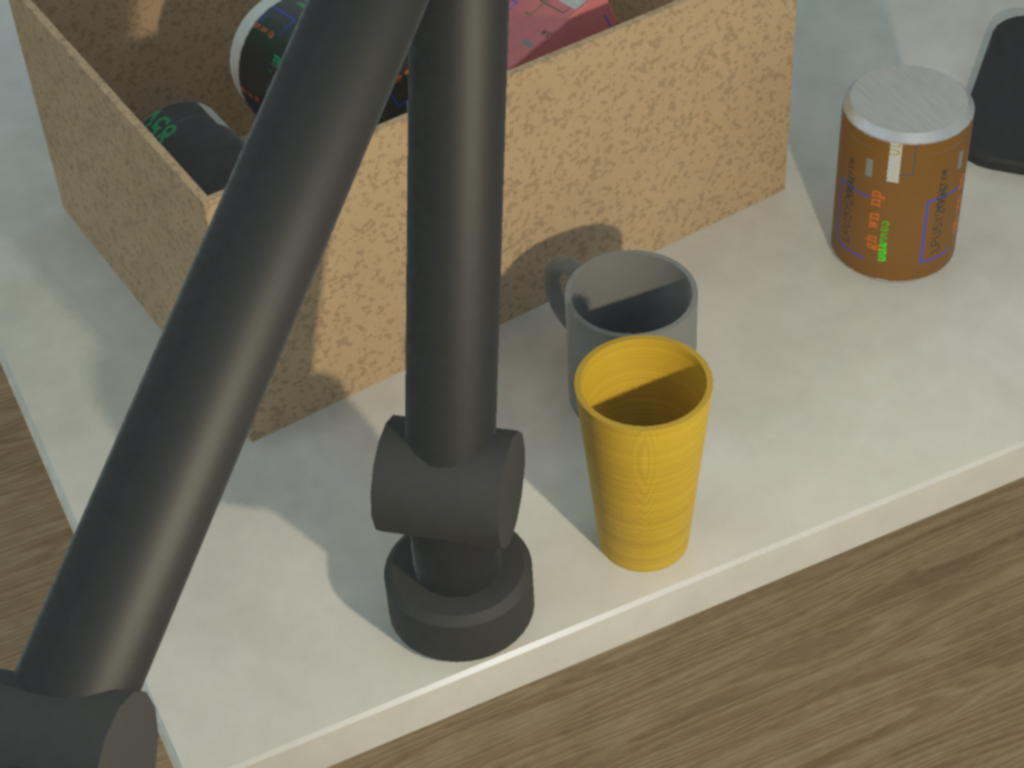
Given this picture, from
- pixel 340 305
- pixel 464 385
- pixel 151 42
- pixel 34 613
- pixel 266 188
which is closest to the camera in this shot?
pixel 266 188

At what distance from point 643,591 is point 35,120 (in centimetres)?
58.2

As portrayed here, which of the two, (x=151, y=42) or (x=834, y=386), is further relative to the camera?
(x=151, y=42)

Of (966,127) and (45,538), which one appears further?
(45,538)

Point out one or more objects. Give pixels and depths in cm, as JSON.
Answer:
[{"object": "can", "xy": [900, 172], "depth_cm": 109.2}]

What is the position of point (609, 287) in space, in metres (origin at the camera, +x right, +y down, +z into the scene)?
(0.054, -0.054, 1.083)

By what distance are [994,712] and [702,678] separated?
0.260 meters

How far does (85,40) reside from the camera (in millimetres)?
1176

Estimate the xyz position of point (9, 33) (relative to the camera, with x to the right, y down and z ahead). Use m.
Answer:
(-0.361, -0.252, 1.394)

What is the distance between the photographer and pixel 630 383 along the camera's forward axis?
0.978 metres

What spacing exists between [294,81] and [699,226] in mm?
504

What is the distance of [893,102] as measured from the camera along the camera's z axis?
1.099 metres

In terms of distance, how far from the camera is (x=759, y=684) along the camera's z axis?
1.760 metres

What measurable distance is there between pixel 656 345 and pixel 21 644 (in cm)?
105.9

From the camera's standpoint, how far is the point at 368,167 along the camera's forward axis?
1.013 meters

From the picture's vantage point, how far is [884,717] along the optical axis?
1727 millimetres

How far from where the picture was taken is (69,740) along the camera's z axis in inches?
25.69

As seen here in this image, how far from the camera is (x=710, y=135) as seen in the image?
3.778 feet
